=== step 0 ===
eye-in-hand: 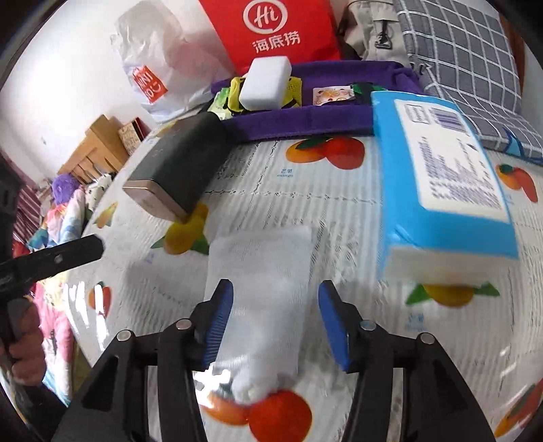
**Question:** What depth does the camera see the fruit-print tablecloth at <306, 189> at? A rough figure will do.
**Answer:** 18 centimetres

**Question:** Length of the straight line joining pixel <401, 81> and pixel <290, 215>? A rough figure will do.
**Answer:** 26 centimetres

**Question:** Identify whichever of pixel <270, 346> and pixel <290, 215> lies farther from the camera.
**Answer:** pixel <290, 215>

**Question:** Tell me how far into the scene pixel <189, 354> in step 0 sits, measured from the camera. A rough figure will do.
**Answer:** 6 centimetres

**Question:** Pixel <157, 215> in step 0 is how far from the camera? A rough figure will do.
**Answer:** 23 centimetres

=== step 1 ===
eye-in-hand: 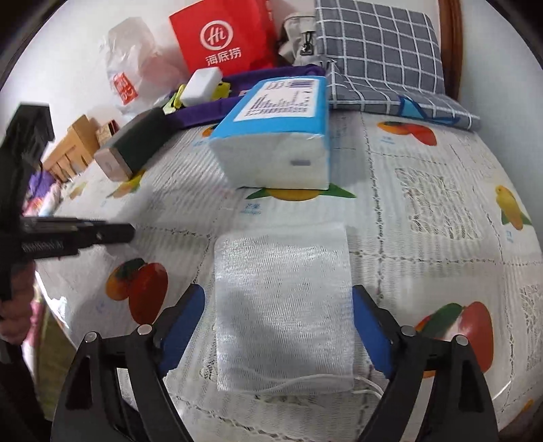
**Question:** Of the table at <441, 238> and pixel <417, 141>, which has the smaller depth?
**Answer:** the table at <441, 238>

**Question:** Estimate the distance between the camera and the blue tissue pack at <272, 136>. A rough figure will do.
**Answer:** 13 centimetres

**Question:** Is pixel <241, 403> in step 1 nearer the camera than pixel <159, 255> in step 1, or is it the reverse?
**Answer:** pixel <241, 403> in step 1

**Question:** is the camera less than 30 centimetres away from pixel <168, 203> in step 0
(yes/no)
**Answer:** yes

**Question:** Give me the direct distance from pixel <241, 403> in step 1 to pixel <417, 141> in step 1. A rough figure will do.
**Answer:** 30 centimetres

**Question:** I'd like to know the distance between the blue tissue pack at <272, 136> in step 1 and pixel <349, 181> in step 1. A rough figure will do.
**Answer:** 8 centimetres

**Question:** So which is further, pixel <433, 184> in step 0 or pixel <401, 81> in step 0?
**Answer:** pixel <401, 81> in step 0

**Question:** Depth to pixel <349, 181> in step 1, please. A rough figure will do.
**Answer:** 17 centimetres

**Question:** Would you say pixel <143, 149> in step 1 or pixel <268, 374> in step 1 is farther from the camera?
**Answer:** pixel <143, 149> in step 1

